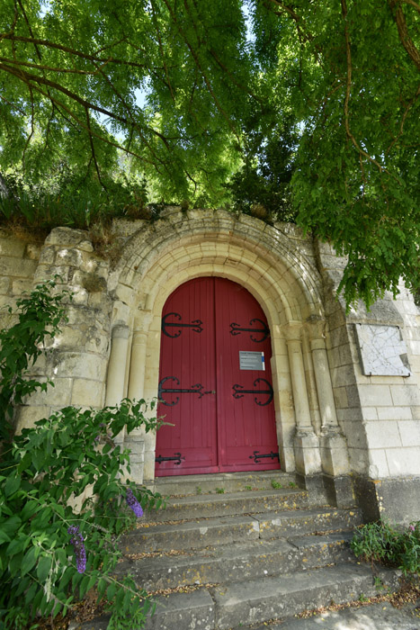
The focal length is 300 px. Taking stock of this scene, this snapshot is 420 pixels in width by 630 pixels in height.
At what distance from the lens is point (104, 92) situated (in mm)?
2990

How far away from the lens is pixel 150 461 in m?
2.81

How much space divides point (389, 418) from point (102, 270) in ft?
10.0

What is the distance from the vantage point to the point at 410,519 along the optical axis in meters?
2.62

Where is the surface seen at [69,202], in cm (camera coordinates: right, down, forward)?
(-135, -108, 293)

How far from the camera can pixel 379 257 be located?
245 cm

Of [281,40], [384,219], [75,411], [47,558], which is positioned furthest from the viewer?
[281,40]

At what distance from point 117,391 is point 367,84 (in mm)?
3014

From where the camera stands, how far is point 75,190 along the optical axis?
3678 mm

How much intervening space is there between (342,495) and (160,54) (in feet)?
14.5

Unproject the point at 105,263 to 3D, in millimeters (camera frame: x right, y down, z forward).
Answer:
(-970, -481, 2832)

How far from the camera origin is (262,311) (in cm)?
399

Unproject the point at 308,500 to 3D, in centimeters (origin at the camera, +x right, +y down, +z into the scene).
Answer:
(92, 173, 284)

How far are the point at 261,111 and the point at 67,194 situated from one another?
7.67ft

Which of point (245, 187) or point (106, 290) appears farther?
point (245, 187)

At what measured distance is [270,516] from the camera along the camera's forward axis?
2.55 metres

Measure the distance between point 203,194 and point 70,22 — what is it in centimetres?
195

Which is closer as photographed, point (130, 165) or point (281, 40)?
point (281, 40)

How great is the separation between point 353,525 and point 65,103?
5011mm

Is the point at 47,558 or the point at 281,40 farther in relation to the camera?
the point at 281,40

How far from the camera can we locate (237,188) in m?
3.99

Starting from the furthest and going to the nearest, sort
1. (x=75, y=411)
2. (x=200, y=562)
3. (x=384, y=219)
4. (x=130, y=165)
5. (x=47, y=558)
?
(x=130, y=165) → (x=384, y=219) → (x=200, y=562) → (x=75, y=411) → (x=47, y=558)

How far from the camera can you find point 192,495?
276cm
